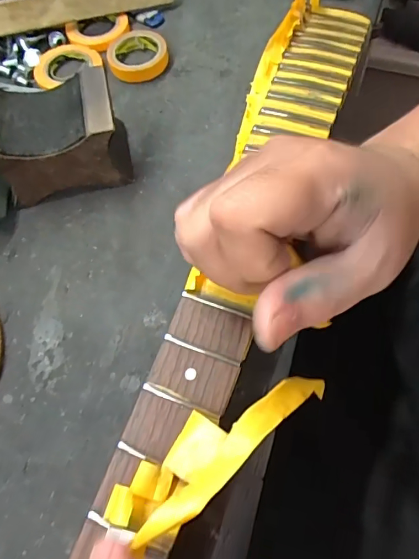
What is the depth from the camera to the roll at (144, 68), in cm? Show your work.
Opposite edges: (106, 56), (169, 56)
True span parallel to the image plane ≈ 5.6 cm
Apparent span = 169 - 106 = 63 px
Focal length ≈ 440 px
Depth = focal length * true span / apparent span = 440 * 5.6 / 63 = 39.1 cm
